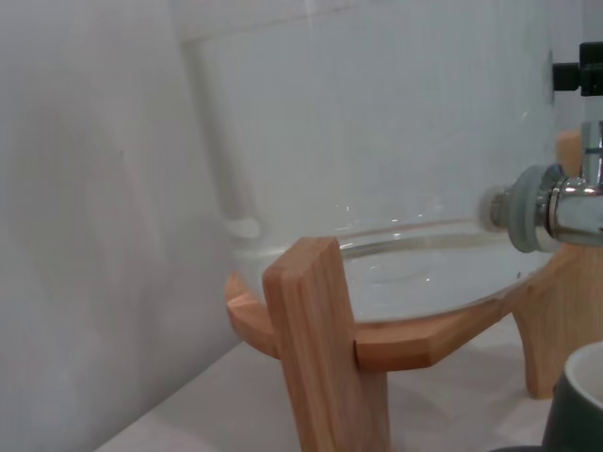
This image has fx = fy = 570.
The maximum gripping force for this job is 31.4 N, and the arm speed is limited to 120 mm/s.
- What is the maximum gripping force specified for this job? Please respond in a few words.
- 31.4 N
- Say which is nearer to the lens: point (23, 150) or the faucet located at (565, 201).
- the faucet located at (565, 201)
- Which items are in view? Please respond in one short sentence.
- A clear container with a shiny metal tap rests on a wooden stand, with dark and white gripper parts at the right edge.
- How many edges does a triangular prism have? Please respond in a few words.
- Nine edges
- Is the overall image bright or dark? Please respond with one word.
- Bright
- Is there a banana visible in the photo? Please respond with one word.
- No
